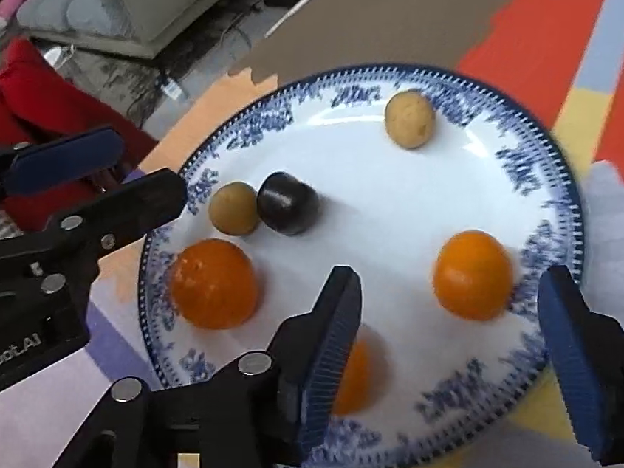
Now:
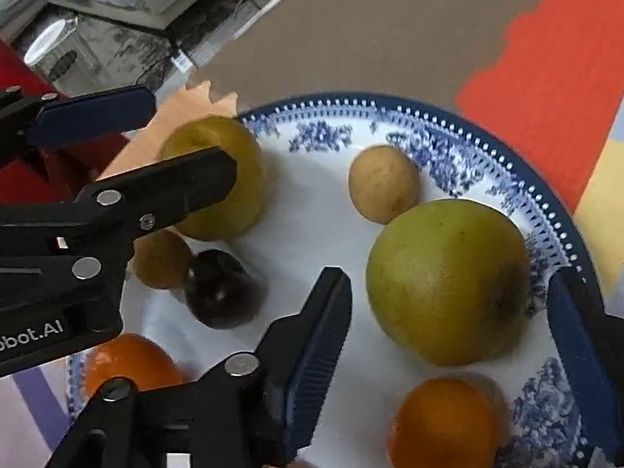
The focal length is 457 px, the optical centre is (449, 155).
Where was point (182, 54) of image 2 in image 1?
[172, 82]
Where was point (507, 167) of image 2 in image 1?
[500, 102]
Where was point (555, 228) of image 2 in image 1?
[539, 136]
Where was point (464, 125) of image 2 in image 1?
[466, 78]
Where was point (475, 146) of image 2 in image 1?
[476, 91]
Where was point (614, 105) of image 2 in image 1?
[575, 65]
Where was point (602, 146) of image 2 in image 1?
[568, 92]
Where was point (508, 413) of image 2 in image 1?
[517, 261]
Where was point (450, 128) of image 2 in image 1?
[456, 81]
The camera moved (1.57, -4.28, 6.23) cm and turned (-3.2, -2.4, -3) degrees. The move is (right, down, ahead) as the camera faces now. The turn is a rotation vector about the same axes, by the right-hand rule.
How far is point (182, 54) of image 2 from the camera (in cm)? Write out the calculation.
In image 1: (172, 82)
Lens distortion: too large to triangulate
Depth by eye ~ 155.7 cm
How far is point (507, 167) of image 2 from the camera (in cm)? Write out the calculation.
In image 1: (500, 102)
Lens distortion: small
Corrected for the turn = (500, 102) rotated by (3.2, 2.4, 3) degrees = (523, 79)
Parallax in y = 79 - 167 = -88 px
Pixels from centre = 79 - 155 = -76 px
Depth = (focal length * move down - pixels from centre * move ahead) / parallax = (457 * (-4.28) - (-76) * 6.23) / (-88) = (-1955.96 - (-473.48)) / (-88) = -1482.48 / (-88) = 16.8 cm
